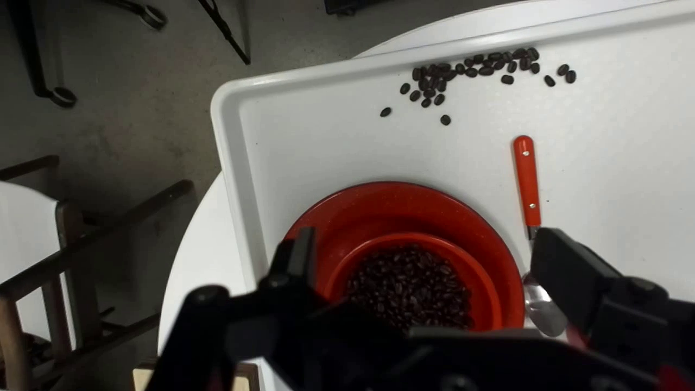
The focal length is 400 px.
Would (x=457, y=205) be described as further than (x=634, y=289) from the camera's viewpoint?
Yes

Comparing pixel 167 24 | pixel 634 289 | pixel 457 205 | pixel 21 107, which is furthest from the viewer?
pixel 21 107

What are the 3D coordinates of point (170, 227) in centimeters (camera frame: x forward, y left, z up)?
(135.3, 60.1, -10.9)

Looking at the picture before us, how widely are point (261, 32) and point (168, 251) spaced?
790mm

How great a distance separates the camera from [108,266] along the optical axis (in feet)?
4.690

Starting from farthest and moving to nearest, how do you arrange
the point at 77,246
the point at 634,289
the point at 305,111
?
the point at 77,246, the point at 305,111, the point at 634,289

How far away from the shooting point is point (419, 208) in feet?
1.265

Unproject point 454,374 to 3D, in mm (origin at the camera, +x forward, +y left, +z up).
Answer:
(74, -20, -33)

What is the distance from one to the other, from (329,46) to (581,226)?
90.5cm

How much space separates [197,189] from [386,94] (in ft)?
3.438

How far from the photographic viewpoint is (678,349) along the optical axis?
11.4cm

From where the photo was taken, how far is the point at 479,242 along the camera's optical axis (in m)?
0.378

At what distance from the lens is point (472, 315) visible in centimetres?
38.5

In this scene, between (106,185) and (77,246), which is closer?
(77,246)

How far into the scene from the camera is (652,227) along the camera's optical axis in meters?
0.367

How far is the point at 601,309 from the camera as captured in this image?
98 millimetres

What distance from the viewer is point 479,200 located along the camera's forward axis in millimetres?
393

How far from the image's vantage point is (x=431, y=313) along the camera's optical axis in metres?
0.389

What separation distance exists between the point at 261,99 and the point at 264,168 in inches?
2.87

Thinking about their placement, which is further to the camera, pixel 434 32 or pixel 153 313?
pixel 153 313

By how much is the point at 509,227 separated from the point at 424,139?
12.0cm

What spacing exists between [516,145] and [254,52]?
3.177 ft

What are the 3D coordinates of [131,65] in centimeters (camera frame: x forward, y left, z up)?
(123.3, 67.0, 40.2)
